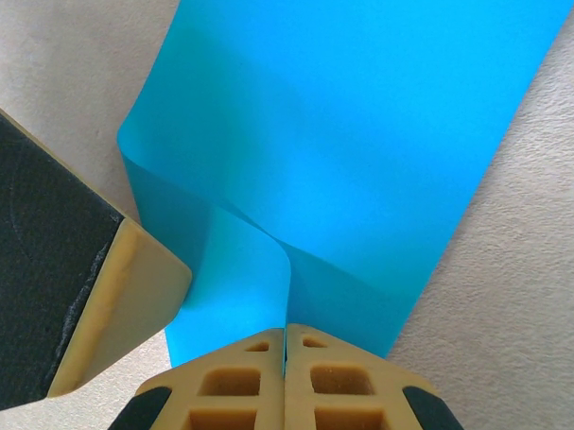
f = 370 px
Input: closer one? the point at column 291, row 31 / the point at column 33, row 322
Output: The point at column 33, row 322
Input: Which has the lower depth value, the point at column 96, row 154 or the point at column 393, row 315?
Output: The point at column 393, row 315
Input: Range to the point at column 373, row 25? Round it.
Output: 0.09 m
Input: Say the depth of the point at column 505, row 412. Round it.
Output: 0.08 m
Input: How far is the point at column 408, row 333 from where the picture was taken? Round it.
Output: 0.09 m
